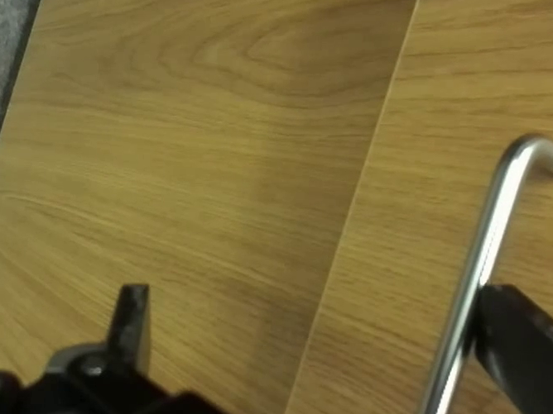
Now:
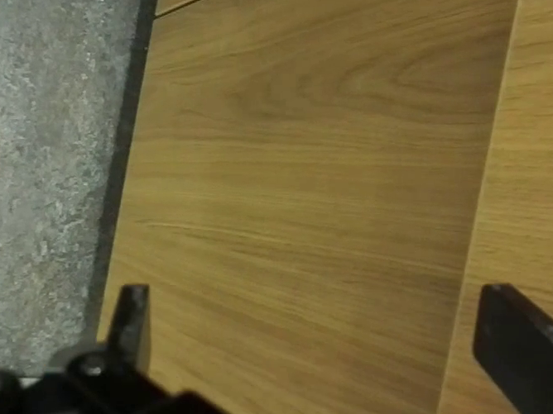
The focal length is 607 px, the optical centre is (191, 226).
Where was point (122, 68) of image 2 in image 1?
[16, 23]
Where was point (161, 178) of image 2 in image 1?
[27, 147]
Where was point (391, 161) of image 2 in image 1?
[227, 145]
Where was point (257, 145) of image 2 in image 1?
[112, 117]
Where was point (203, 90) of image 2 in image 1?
[77, 53]
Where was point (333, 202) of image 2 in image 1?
[168, 187]
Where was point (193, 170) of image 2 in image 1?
[55, 140]
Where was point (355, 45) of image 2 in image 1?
[215, 10]
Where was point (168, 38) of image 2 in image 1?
out of view
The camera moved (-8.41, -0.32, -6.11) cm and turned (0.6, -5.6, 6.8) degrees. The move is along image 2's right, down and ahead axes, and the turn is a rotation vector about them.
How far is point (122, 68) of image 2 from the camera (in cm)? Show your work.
In image 1: (16, 23)
Lens distortion: small
Without the rotation = (16, 23) rotated by (-0.6, 5.6, -6.8) degrees = (57, 53)
Parallax in x = 57 - 122 = -65 px
Pixels from centre = 57 - 191 = -134 px
Depth = (focal length * move right - pixels from centre * move ahead) / parallax = (607 * (-8.41) - (-134) * (-6.11)) / (-65) = (-5104.87 - 818.74) / (-65) = -5923.61 / (-65) = 91.1 cm
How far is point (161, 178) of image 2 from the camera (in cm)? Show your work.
In image 1: (27, 147)
Lens distortion: small
Without the rotation = (27, 147) rotated by (-0.6, 5.6, -6.8) degrees = (82, 171)
Parallax in x = 82 - 161 = -79 px
Pixels from centre = 82 - 191 = -109 px
Depth = (focal length * move right - pixels from centre * move ahead) / parallax = (607 * (-8.41) - (-109) * (-6.11)) / (-79) = (-5104.87 - 665.99) / (-79) = -5770.86 / (-79) = 73.0 cm
